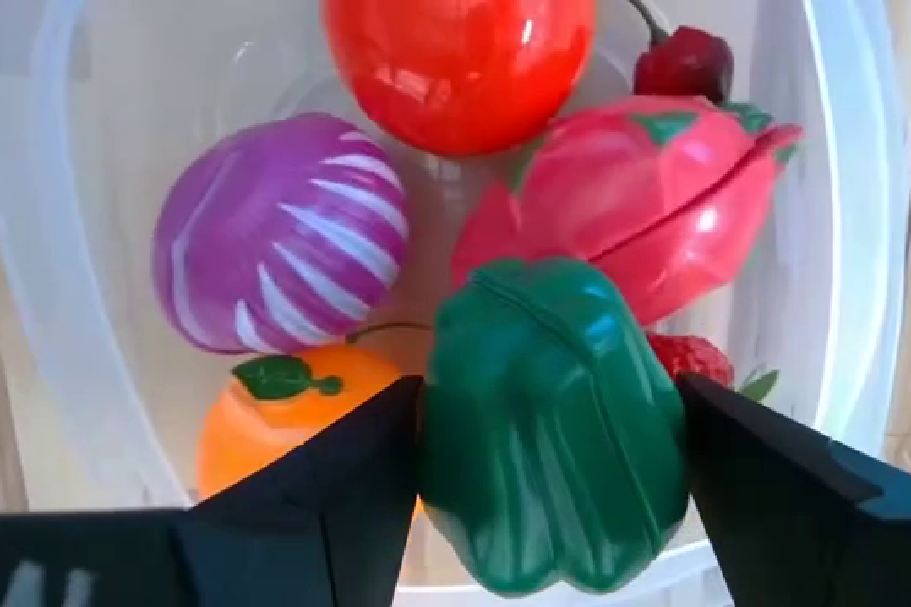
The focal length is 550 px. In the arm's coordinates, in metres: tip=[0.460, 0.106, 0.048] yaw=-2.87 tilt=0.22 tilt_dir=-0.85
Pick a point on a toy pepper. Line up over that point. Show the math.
Toy pepper: pixel (545, 423)
Where the gripper would land: (557, 398)
Offset right in the picture ≈ -0.003 m
Offset up in the picture ≈ 0.005 m, after correcting for the viewing angle (in raw pixels, the point is below the landing spot)
Picture right, in the arm's axes = (cos(yaw), sin(yaw)) = (cos(-2.87), sin(-2.87)) = (-0.963, -0.268)
Picture up, in the arm's axes = (-sin(yaw), cos(yaw)) = (0.268, -0.963)
Move = offset right × picture right + offset up × picture up = -0.003 × (-0.963, -0.268) + 0.005 × (0.268, -0.963) = (0.004, -0.004) m
New position = tip + move = (0.460, 0.106) + (0.004, -0.004) = (0.464, 0.102) m
Length of the move = √(0.004² + (-0.004)²) = 0.006 m
Already lined up (within 0.02 m)? 0.006 < 0.02, so yes
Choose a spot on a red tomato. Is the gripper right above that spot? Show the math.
Red tomato: pixel (457, 68)
Where the gripper would land: (557, 398)
Offset right in the picture ≈ -0.020 m
Offset up in the picture ≈ 0.062 m
Picture right, in the arm's axes = (cos(yaw), sin(yaw)) = (cos(-2.87), sin(-2.87)) = (-0.963, -0.268)
Picture up, in the arm's axes = (-sin(yaw), cos(yaw)) = (0.268, -0.963)
Move = offset right × picture right + offset up × picture up = -0.020 × (-0.963, -0.268) + 0.062 × (0.268, -0.963) = (0.036, -0.054) m
New position = tip + move = (0.460, 0.106) + (0.036, -0.054) = (0.496, 0.052) m
Length of the move = √(0.036² + (-0.054)²) = 0.065 m
Lined up (within 0.02 m)? 0.065 ≥ 0.02, so no
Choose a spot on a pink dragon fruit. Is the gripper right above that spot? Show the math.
Pink dragon fruit: pixel (629, 202)
Where the gripper would land: (557, 398)
Offset right in the picture ≈ 0.013 m
Offset up in the picture ≈ 0.038 m
Picture right, in the arm's axes = (cos(yaw), sin(yaw)) = (cos(-2.87), sin(-2.87)) = (-0.963, -0.268)
Picture up, in the arm's axes = (-sin(yaw), cos(yaw)) = (0.268, -0.963)
Move = offset right × picture right + offset up × picture up = 0.013 × (-0.963, -0.268) + 0.038 × (0.268, -0.963) = (-0.002, -0.040) m
New position = tip + move = (0.460, 0.106) + (-0.002, -0.040) = (0.458, 0.066) m
Length of the move = √((-0.002)² + (-0.040)²) = 0.040 m
Lined up (within 0.02 m)? 0.040 ≥ 0.02, so no
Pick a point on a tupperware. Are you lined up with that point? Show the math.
Tupperware: pixel (849, 202)
Where the gripper would land: (557, 398)
Offset right in the picture ≈ 0.077 m
Offset up in the picture ≈ 0.040 m
Picture right, in the arm's axes = (cos(yaw), sin(yaw)) = (cos(-2.87), sin(-2.87)) = (-0.963, -0.268)
Picture up, in the arm's axes = (-sin(yaw), cos(yaw)) = (0.268, -0.963)
Move = offset right × picture right + offset up × picture up = 0.077 × (-0.963, -0.268) + 0.040 × (0.268, -0.963) = (-0.063, -0.059) m
New position = tip + move = (0.460, 0.106) + (-0.063, -0.059) = (0.397, 0.047) m
Length of the move = √((-0.063)² + (-0.059)²) = 0.086 m
Lined up (within 0.02 m)? 0.086 ≥ 0.02, so no
